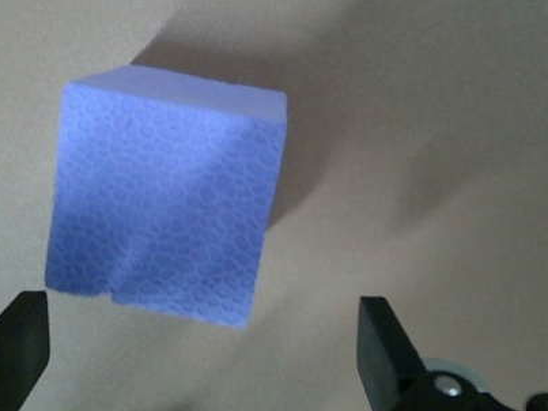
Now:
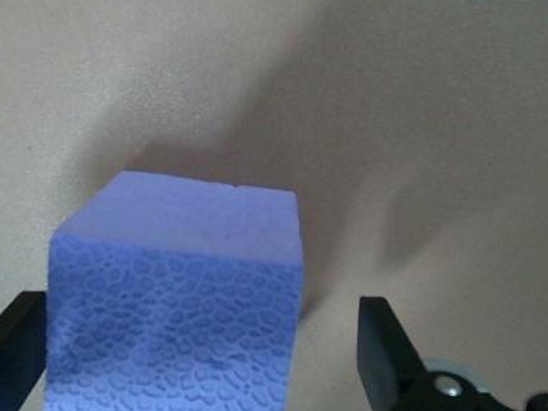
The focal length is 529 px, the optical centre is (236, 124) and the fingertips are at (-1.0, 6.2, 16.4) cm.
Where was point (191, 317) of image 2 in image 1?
[184, 164]
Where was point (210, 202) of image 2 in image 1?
[207, 88]
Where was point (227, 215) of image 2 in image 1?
[222, 95]
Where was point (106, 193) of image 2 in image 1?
[113, 70]
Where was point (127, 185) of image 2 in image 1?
[135, 72]
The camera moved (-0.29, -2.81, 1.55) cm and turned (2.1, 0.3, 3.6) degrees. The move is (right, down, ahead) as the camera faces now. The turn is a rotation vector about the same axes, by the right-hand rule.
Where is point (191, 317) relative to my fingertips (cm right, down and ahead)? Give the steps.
Same point in image 1: (184, 164)
Lens distortion: small
Corrected for the turn = (184, 164) rotated by (-2.1, -0.3, -3.6) degrees = (184, 187)
Parallax in y = 187 - 317 = -130 px
Pixels from centre = 187 - 124 = 63 px
Depth = (focal length * move down - pixels from centre * move ahead) / parallax = (529 * (-2.81) - 63 * 1.55) / (-130) = (-1486.49 - 97.65) / (-130) = -1584.14 / (-130) = 12.2 cm
Right of the camera = (x - centre x) * depth / focal length = (191 - 236) * 12.2 / 529 = -1.0 cm
Down from the camera = (y - centre y) * depth / focal length = (317 - 124) * 12.2 / 529 = 4.5 cm
From the fingertips = (right, down, depth) - fingertips = (-1.0, 4.5, 12.2) - (-1.0, 6.2, 16.4) = (0.0, -1.7, -4.2) cm
Would closing now pinch that exact spot? no
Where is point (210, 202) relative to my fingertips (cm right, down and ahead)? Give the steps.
Same point in image 1: (207, 88)
Lens distortion: small
Corrected for the turn = (207, 88) rotated by (-2.1, -0.3, -3.6) degrees = (203, 109)
Parallax in y = 109 - 202 = -93 px
Pixels from centre = 109 - 124 = -15 px
Depth = (focal length * move down - pixels from centre * move ahead) / parallax = (529 * (-2.81) - (-15) * 1.55) / (-93) = (-1486.49 - (-23.25)) / (-93) = -1463.24 / (-93) = 15.7 cm
Right of the camera = (x - centre x) * depth / focal length = (210 - 236) * 15.7 / 529 = -0.8 cm
Down from the camera = (y - centre y) * depth / focal length = (202 - 124) * 15.7 / 529 = 2.3 cm
From the fingertips = (right, down, depth) - fingertips = (-0.8, 2.3, 15.7) - (-1.0, 6.2, 16.4) = (0.2, -3.9, -0.7) cm
Would closing now pinch that exact spot? no
